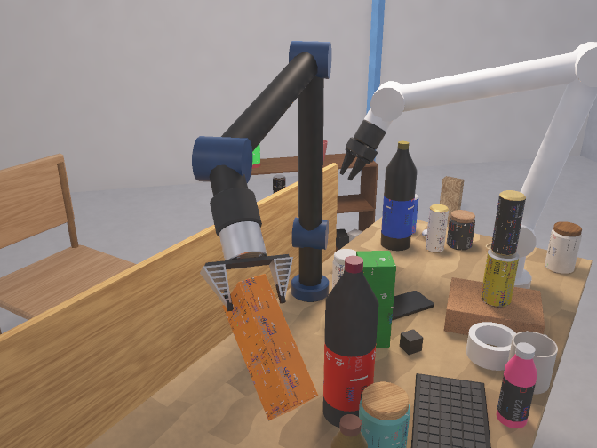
<question>What is the depth value of the point at (517, 79)?</question>
<answer>I'd estimate 121.2 cm.</answer>
<question>Q: distance between the jar at (563, 247) and the bottle at (348, 341)?</question>
<answer>Around 83.1 cm, point to point.</answer>
<question>How far apart, point to point, are the point at (574, 107) and the point at (572, 422)?</question>
<answer>Roughly 134.4 cm in a straight line.</answer>
<question>camera to the bottle at (348, 341) distance pls</question>
<answer>It's roughly 89.2 cm from the lens.</answer>
<question>Which is at less depth: the jar at (563, 247) or the point at (330, 392)?</question>
<answer>That would be the point at (330, 392).</answer>
<question>What's the depth of the point at (572, 422) in this frame?</question>
<answer>The depth is 200.2 cm.</answer>
<question>i need the depth for the point at (392, 350)</question>
<answer>Close to 116.9 cm.</answer>
